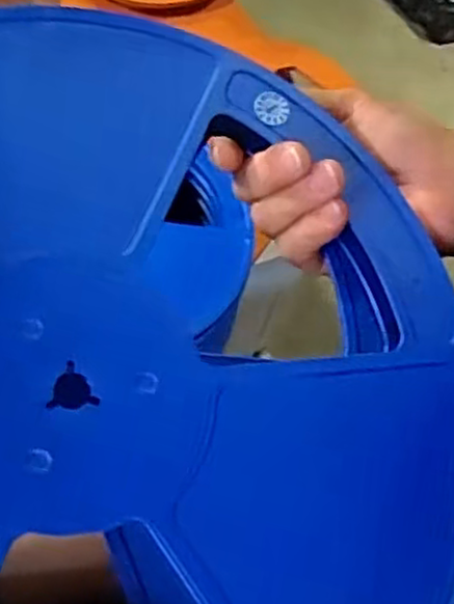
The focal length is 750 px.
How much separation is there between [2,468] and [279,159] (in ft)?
0.537

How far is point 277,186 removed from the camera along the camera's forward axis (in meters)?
0.322

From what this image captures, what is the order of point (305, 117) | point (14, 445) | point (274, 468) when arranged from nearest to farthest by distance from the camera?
point (14, 445) → point (274, 468) → point (305, 117)

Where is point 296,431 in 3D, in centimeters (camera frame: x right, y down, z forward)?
(2.6, 5.0, 30.0)

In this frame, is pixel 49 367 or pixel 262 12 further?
pixel 262 12

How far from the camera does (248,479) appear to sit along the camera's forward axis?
0.289 metres

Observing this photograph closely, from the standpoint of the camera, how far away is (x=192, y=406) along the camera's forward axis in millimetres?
286

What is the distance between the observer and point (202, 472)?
283mm

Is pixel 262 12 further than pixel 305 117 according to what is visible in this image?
Yes

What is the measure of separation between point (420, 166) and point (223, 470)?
0.520ft

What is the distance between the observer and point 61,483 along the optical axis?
26.6 centimetres

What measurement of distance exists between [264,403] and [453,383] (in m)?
0.081

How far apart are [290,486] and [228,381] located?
0.152ft

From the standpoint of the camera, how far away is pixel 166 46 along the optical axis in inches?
12.57

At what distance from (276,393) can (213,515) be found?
0.051 meters

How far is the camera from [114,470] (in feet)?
0.894

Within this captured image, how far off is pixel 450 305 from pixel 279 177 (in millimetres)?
88

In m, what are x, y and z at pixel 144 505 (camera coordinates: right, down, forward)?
(-0.030, 0.072, 0.273)

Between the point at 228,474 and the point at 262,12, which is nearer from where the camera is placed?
the point at 228,474

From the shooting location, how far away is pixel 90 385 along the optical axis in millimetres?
278

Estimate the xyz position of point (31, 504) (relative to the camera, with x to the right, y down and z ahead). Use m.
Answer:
(-0.068, 0.070, 0.262)

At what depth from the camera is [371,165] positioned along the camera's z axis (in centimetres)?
33.3

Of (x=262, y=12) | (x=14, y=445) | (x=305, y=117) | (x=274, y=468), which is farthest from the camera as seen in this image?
(x=262, y=12)
